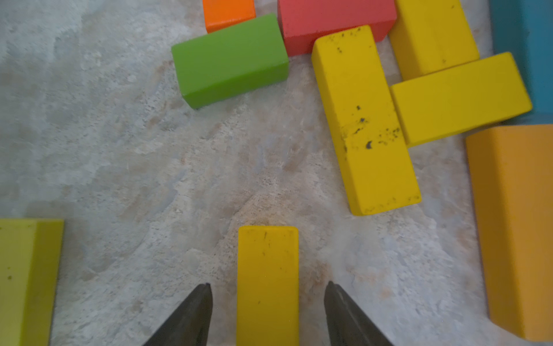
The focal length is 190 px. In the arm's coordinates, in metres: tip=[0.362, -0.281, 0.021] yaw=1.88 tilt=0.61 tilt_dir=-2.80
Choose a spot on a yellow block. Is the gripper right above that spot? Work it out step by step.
Yellow block: at (268, 254)
Going straight down, the gripper lands at: (269, 290)
Error right in the picture ≈ 0.000 m
Error up in the picture ≈ 0.018 m
Picture right, in the arm's axes = (cos(yaw), sin(yaw)) = (cos(1.88), sin(1.88)) = (-0.304, 0.953)
Picture up, in the arm's axes = (-sin(yaw), cos(yaw)) = (-0.953, -0.304)
Move = error right × picture right + error up × picture up = 0.000 × (-0.304, 0.953) + 0.018 × (-0.953, -0.304) = (-0.017, -0.005) m
Target = tip + move = (0.362, -0.281) + (-0.017, -0.005) = (0.345, -0.286) m
Distance to move = √((-0.017)² + (-0.005)²) = 0.018 m
Lined up (within 0.02 m)? 0.018 < 0.02, so yes
